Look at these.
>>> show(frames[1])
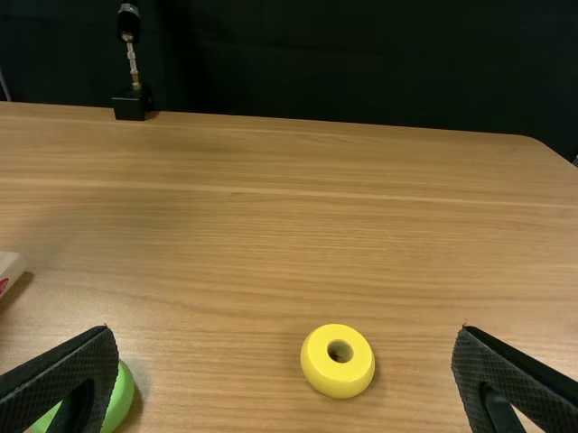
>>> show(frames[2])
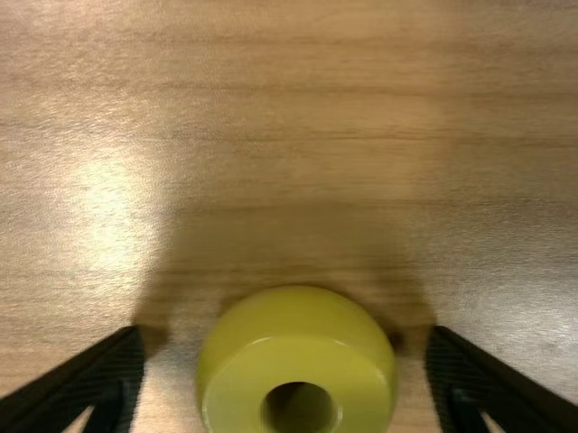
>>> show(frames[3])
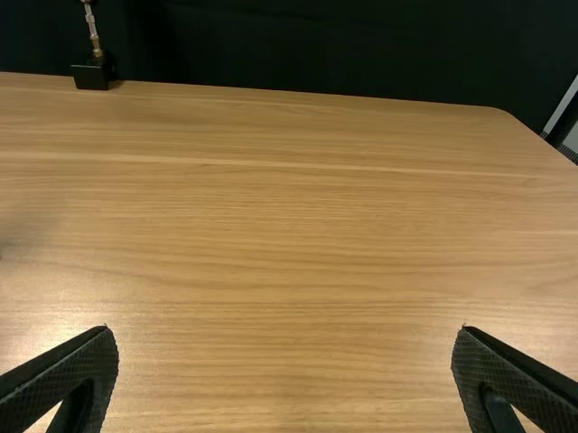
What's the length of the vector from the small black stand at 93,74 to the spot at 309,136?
Close to 13.1 inches.
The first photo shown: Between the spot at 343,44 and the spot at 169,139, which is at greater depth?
The spot at 343,44 sits farther back.
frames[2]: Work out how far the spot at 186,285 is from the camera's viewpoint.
Its depth is about 3.6 inches.
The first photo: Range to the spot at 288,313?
It's 10.9 inches away.
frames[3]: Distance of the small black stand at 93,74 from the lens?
It's 20.1 inches away.
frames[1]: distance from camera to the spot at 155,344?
I'd say 9.7 inches.
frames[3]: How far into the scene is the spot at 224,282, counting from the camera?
Its depth is about 10.8 inches.
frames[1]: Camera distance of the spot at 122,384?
8.0 inches or so.
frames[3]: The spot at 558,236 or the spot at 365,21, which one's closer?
The spot at 558,236.
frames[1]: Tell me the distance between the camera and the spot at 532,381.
2.5 inches or so.
